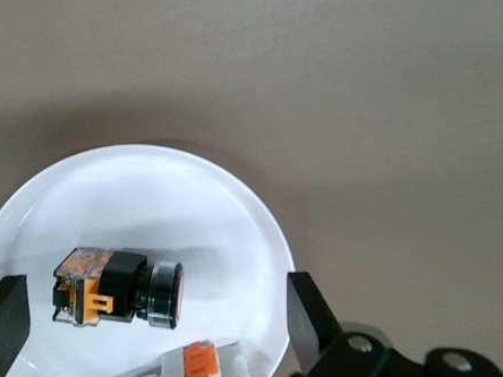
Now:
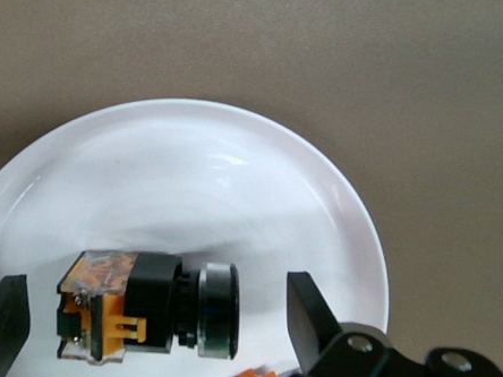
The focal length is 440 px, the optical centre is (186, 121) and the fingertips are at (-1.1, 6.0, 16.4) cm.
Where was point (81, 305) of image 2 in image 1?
[69, 285]
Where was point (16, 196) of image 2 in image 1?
[29, 206]
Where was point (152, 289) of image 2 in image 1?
[118, 277]
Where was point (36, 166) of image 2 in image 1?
[44, 186]
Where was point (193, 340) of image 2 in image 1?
[145, 314]
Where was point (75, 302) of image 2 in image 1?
[65, 283]
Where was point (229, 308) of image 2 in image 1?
[170, 293]
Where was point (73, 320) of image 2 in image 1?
[64, 295]
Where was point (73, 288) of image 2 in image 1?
[64, 273]
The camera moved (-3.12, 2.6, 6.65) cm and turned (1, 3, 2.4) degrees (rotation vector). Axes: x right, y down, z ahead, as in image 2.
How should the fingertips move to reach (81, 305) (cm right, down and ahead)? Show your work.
Match in image 1: (69, 285)
Lens distortion: small
Without the rotation = (69, 285) rotated by (-1, -3, -2.4) degrees = (50, 302)
Shift in x = 50 - 81 = -31 px
Pixels from centre = 50 - 186 = -136 px
Depth = (focal length * move right - pixels from centre * move ahead) / shift = (440 * (-3.12) - (-136) * 6.65) / (-31) = (-1372.8 - (-904.4)) / (-31) = -468.4 / (-31) = 15.1 cm
Right of the camera = (x - centre x) * depth / focal length = (81 - 186) * 15.1 / 440 = -3.6 cm
Down from the camera = (y - centre y) * depth / focal length = (305 - 121) * 15.1 / 440 = 6.3 cm
From the fingertips = (right, down, depth) - fingertips = (-3.6, 6.3, 15.1) - (-1.1, 6.0, 16.4) = (-2.5, 0.3, -1.3) cm
Would the fingertips close on that exact spot? maybe
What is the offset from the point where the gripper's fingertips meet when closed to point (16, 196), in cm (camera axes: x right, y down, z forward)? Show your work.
Match in image 1: (29, 206)
Lens distortion: small
Without the rotation = (29, 206) rotated by (-1, -3, -2.4) degrees = (6, 223)
Shift in y = 223 - 196 = 27 px
Pixels from centre = 223 - 121 = 102 px
Depth = (focal length * move down - pixels from centre * move ahead) / shift = (440 * 2.6 - 102 * 6.65) / 27 = (1144 - 678.3) / 27 = 465.7 / 27 = 17.2 cm
Right of the camera = (x - centre x) * depth / focal length = (16 - 186) * 17.2 / 440 = -6.6 cm
Down from the camera = (y - centre y) * depth / focal length = (196 - 121) * 17.2 / 440 = 2.9 cm
From the fingertips = (right, down, depth) - fingertips = (-6.6, 2.9, 17.2) - (-1.1, 6.0, 16.4) = (-5.5, -3.1, 0.8) cm
Would the fingertips close on that exact spot? no
